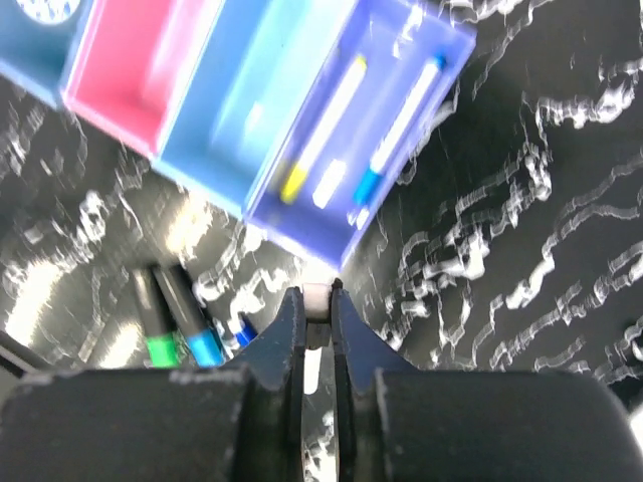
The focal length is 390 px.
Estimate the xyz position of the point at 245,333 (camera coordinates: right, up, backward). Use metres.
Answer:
(-0.075, -0.084, -0.371)

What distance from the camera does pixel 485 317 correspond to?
337 millimetres

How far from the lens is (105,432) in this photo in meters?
0.03

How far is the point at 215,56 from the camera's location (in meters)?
0.27

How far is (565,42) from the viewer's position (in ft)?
0.92

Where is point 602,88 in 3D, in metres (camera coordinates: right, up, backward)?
(0.201, 0.114, -0.282)

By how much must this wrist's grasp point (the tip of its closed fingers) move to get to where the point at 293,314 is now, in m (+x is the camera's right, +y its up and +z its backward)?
(-0.007, -0.001, 0.035)

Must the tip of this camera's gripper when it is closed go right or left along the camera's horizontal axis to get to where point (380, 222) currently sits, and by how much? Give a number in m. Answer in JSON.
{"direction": "right", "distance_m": 0.048}

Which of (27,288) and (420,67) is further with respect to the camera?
(27,288)

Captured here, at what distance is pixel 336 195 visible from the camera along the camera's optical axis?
1.072 ft

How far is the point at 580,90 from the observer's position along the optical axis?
0.28m

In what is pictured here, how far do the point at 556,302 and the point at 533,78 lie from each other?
17.9 cm

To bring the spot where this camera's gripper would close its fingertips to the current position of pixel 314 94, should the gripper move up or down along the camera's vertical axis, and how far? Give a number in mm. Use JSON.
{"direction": "up", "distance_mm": 121}

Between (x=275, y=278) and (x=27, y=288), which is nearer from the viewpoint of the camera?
(x=275, y=278)

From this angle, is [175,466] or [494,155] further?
[494,155]

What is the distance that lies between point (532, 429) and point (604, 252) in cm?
34.5

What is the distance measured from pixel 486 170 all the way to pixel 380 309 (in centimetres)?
14.6

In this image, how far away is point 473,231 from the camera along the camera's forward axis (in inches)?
12.64

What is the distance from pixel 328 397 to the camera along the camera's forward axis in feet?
1.25

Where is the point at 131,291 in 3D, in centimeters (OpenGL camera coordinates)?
(-19.3, -4.6, -38.9)

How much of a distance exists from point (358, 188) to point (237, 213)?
0.10 m

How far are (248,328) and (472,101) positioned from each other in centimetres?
27.6

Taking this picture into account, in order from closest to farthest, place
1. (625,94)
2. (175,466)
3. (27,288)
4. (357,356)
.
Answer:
1. (175,466)
2. (357,356)
3. (625,94)
4. (27,288)

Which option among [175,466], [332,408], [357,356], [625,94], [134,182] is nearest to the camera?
[175,466]

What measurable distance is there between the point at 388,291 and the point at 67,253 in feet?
1.04

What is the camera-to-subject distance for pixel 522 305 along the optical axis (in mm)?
329

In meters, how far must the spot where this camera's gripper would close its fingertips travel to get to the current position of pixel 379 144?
0.20
